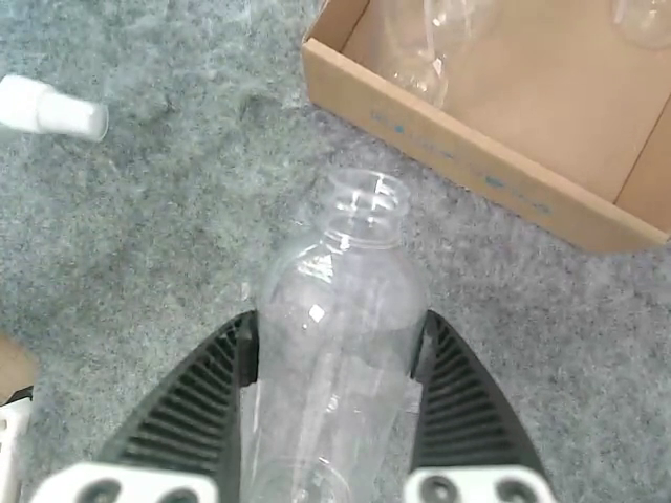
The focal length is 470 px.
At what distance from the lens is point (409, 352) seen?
133 mm

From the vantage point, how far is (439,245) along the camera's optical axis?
0.743 feet

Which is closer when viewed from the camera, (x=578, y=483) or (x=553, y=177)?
(x=553, y=177)

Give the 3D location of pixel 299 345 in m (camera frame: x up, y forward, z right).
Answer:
(-0.025, 0.129, -0.013)

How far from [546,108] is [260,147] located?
0.461 ft

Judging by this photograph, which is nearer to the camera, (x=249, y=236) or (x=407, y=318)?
(x=407, y=318)

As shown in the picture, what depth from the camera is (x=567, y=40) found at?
23.5cm

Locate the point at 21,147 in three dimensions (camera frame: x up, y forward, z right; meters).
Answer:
(0.051, 0.230, -0.158)

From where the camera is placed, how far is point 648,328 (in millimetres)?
222

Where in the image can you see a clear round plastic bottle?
(336,304)

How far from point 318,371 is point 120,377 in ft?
0.45

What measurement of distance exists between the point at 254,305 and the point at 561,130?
0.559 feet

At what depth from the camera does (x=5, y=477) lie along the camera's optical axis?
0.21m

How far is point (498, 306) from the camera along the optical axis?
0.22 metres

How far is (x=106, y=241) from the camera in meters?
0.23

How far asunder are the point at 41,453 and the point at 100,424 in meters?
0.03

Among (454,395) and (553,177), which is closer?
(454,395)

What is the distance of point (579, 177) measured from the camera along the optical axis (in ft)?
0.74
